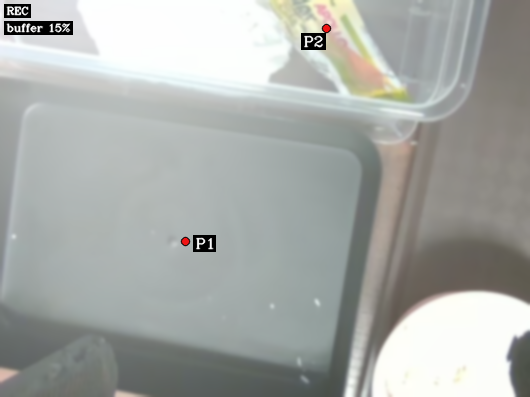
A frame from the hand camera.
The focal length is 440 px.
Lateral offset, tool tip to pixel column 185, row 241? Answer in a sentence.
My estimate is 0.087 meters left.
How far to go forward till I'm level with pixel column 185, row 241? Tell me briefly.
0.195 meters or so.
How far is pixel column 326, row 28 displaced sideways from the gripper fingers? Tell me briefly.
For pixel column 326, row 28: 0.012 meters right.
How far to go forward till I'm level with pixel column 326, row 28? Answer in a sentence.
I'd say 0.225 meters.
